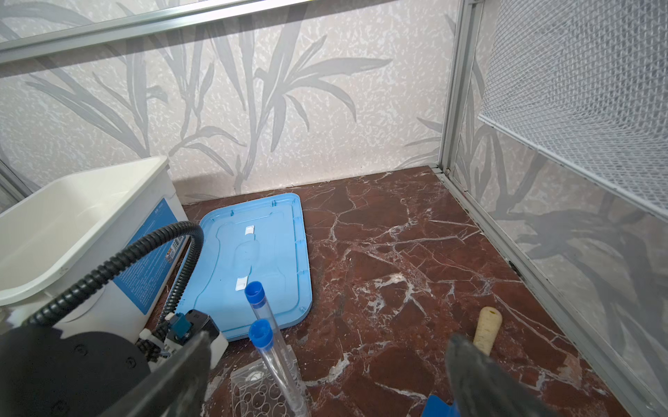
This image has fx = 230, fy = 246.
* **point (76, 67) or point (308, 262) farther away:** point (76, 67)
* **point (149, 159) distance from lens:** 19.2 inches
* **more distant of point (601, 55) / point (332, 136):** point (332, 136)
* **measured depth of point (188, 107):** 23.0 inches
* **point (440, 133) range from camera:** 25.1 inches
